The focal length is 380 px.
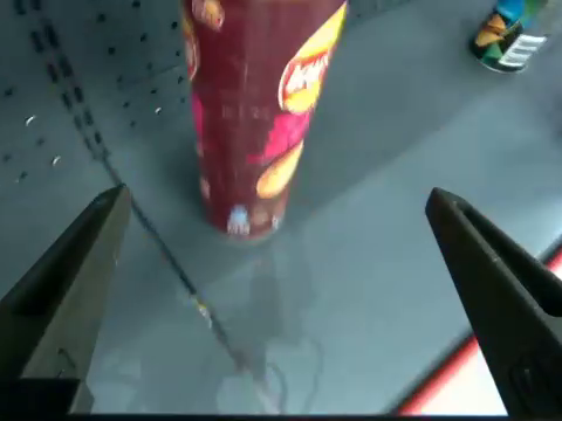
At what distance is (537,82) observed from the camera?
0.43 meters

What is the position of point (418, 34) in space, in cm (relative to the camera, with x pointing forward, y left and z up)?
(45.4, -15.6, 20.0)

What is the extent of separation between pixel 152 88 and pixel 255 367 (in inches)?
9.15

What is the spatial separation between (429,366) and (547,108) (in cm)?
30.7

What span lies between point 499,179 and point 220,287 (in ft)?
0.87

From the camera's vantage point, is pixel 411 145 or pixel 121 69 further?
pixel 411 145

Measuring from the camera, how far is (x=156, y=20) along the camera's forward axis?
0.27m

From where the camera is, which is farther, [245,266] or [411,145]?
[411,145]

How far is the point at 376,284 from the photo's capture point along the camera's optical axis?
11.61 inches

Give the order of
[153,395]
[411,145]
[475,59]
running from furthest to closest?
[475,59] > [411,145] > [153,395]

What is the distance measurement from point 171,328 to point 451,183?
264 mm

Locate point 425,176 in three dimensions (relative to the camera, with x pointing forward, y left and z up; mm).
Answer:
(350, -127, 30)

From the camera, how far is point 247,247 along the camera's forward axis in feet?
0.98

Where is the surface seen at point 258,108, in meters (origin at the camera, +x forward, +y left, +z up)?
(0.172, 0.010, 0.045)

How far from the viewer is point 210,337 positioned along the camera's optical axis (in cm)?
26.4

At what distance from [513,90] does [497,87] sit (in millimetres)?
17

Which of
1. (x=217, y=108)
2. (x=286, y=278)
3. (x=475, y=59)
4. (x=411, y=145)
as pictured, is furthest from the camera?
(x=475, y=59)

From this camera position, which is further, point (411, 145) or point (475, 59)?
point (475, 59)

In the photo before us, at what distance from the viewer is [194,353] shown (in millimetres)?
258

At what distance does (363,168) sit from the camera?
1.132 ft

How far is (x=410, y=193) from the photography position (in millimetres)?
338

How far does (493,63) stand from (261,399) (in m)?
0.40

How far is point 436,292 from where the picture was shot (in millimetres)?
297
